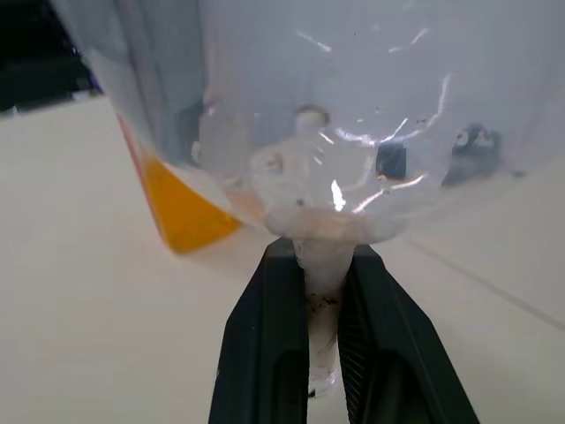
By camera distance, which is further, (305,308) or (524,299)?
(524,299)

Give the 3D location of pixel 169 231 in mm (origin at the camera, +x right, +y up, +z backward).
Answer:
(-75, -12, -225)

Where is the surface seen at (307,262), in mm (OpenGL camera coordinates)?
(5, -10, -71)

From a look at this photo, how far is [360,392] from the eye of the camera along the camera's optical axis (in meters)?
0.07

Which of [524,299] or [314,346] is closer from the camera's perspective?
[314,346]

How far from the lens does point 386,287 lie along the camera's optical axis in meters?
0.07

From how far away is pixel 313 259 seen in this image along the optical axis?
71 millimetres

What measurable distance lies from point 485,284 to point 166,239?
20.0 centimetres

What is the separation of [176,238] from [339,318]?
17.2 centimetres

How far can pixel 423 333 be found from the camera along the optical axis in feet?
0.21

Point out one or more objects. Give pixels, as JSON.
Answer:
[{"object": "bowl", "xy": [354, 107]}]

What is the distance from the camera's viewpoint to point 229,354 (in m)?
0.06

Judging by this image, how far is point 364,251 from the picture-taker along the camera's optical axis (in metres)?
0.08

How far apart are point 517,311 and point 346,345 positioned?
15.9 cm

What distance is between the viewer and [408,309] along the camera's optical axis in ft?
0.22

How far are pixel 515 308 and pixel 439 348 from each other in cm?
15.9

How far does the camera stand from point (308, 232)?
69 mm
